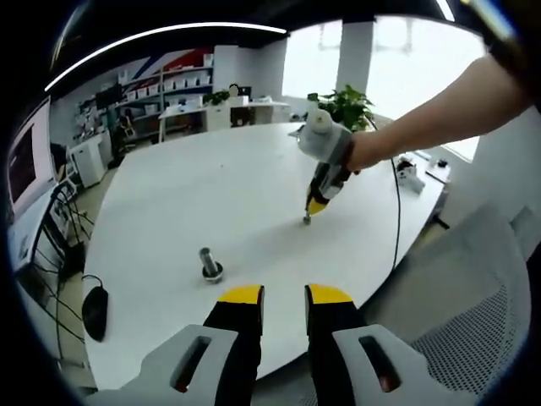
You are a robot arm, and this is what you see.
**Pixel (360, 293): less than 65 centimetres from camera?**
yes

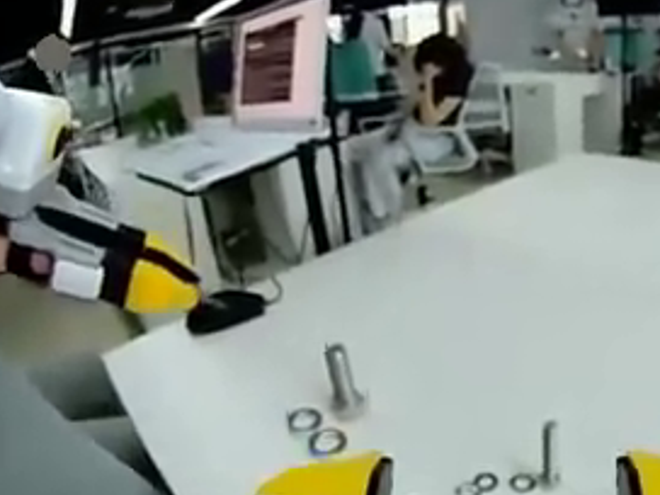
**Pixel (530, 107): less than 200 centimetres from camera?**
no

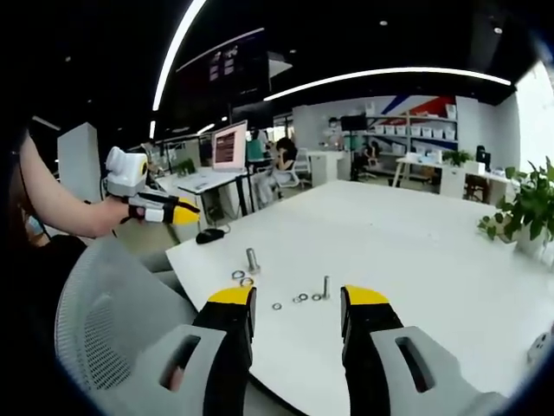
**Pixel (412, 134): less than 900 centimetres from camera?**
yes

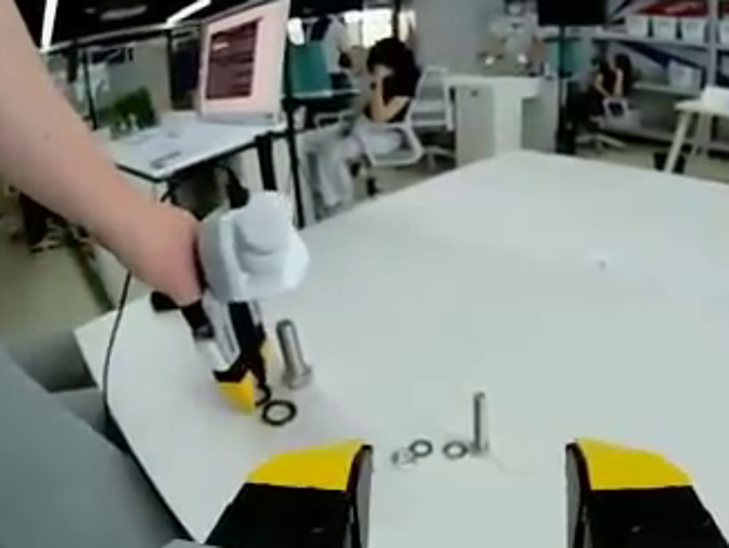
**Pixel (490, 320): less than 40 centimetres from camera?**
no

